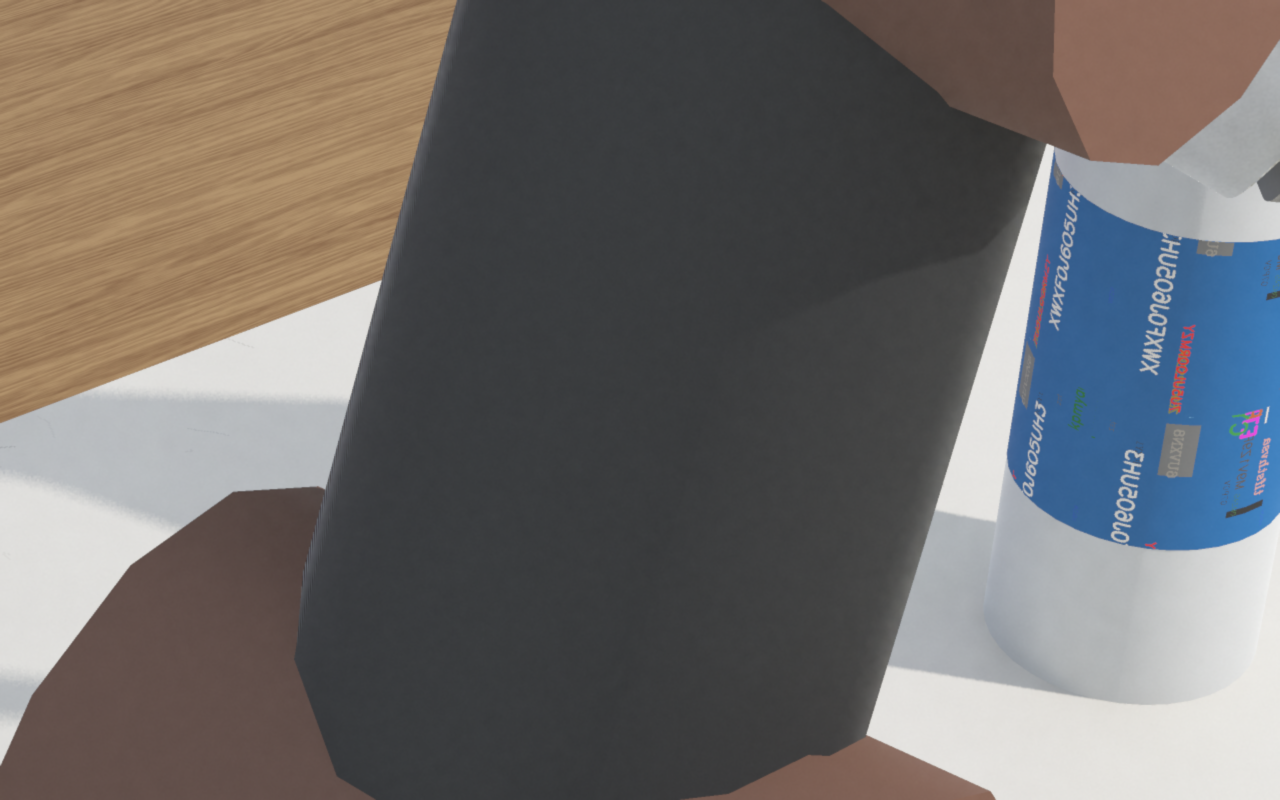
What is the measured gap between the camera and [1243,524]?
39.84 inches

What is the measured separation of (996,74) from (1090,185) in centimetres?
42.4

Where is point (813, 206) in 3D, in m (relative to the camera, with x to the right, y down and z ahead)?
(0.020, -0.023, 0.571)

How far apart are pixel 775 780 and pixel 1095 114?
9.5 cm

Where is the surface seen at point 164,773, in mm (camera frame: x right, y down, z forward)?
(-59, 47, 606)

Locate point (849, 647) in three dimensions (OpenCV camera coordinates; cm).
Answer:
(2.6, 3.1, 60.0)

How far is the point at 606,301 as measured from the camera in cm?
57.4

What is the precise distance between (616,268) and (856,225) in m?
0.029

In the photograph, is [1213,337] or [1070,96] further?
[1213,337]

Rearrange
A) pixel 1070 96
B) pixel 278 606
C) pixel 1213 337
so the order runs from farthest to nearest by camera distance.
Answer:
pixel 1213 337, pixel 278 606, pixel 1070 96

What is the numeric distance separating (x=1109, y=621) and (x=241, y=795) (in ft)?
1.456

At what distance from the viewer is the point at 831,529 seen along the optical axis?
23.17 inches

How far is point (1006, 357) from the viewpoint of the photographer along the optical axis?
3.752 ft

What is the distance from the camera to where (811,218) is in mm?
571

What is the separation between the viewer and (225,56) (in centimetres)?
277.7

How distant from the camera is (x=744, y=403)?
57.7 centimetres

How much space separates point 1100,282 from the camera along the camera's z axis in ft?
3.223

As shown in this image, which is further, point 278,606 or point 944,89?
point 278,606

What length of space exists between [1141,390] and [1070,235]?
0.035m

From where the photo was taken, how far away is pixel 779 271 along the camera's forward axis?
22.53 inches

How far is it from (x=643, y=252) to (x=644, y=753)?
0.063 meters

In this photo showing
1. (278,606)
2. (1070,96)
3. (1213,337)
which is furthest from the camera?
(1213,337)

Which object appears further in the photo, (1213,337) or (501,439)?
(1213,337)
